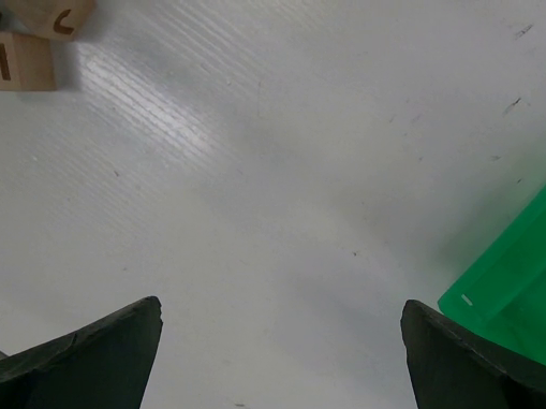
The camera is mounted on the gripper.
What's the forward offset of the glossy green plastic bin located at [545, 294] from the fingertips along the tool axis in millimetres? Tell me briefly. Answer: 71 millimetres.
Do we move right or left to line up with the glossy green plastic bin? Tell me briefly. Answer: Easy: right.
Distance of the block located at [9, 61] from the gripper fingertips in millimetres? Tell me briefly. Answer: 209 millimetres from the fingertips.
